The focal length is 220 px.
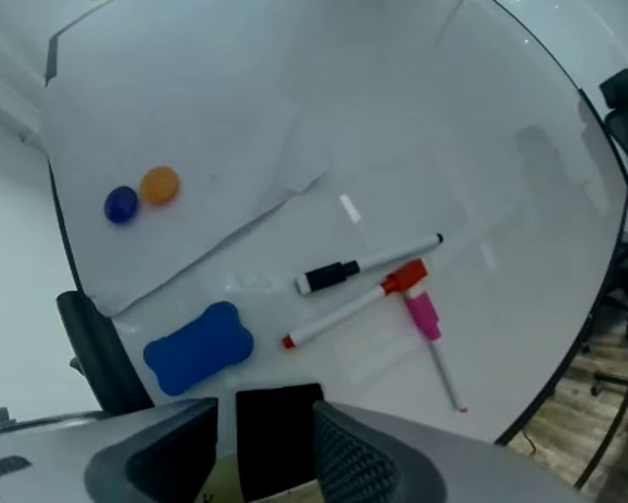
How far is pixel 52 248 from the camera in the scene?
4.61 inches

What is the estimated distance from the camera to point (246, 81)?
0.579ft

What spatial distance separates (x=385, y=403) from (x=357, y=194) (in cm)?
15.1

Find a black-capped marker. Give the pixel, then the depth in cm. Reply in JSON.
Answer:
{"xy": [366, 269], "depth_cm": 15.4}

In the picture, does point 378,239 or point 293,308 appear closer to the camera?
point 293,308

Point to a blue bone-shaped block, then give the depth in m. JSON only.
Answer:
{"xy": [200, 347], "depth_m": 0.118}

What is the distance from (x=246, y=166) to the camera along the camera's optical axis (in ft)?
0.516

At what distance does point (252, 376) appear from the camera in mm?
128

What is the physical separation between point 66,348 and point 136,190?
0.147 metres

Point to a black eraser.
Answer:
(276, 439)

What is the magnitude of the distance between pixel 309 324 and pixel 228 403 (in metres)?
0.078

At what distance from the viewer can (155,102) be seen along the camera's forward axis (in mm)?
159

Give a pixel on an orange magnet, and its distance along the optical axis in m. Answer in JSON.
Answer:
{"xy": [161, 185], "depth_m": 0.140}

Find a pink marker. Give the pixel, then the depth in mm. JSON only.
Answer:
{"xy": [430, 335], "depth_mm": 152}

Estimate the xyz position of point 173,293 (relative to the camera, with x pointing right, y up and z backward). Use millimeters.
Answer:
(-94, -26, -131)

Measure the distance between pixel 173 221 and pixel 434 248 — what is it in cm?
19.3

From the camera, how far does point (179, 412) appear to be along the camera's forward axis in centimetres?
6.7

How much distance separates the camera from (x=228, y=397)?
123mm

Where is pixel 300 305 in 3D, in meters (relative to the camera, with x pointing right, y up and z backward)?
(-0.008, -0.035, -0.144)

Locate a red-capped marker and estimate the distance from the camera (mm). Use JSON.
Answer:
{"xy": [355, 311], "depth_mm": 146}

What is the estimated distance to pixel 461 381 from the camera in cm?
15.5

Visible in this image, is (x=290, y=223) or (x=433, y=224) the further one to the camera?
(x=433, y=224)
